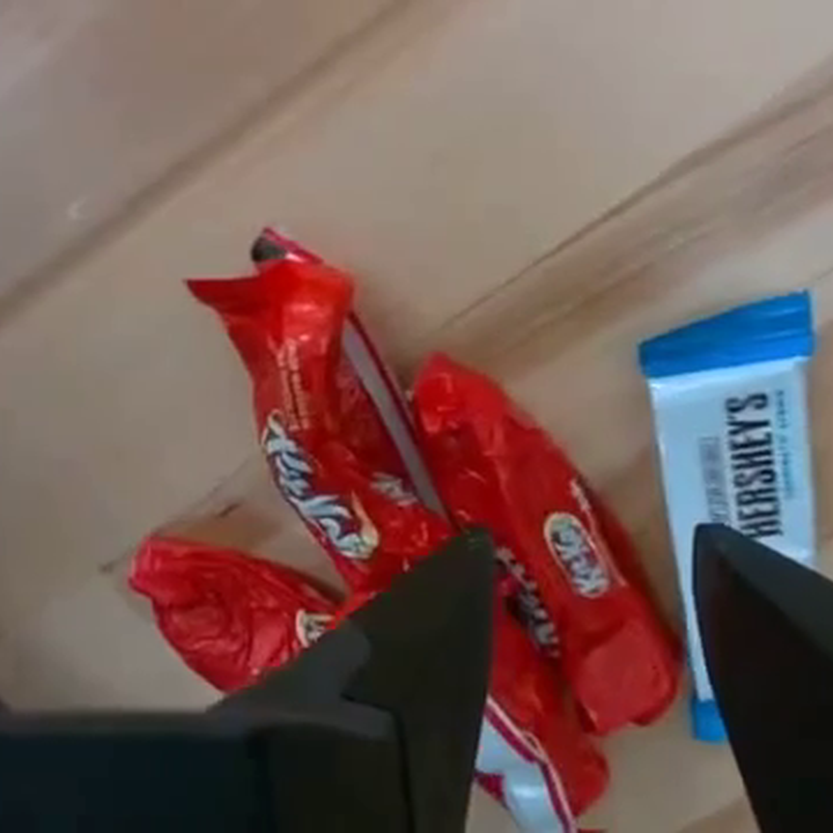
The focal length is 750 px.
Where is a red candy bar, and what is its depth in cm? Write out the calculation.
Location: (512, 487)
Edge pixels: (431, 358), (661, 714)
Apparent size = √((661 − 431)² + (714 − 358)²) = 424 px
Physical size ≈ 8.5 cm
Depth = focal length × physical size / apparent size = 750 × 8.5 / 424 = 15.0 cm
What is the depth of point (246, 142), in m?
0.143
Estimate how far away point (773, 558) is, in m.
0.092
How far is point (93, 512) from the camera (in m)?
0.163
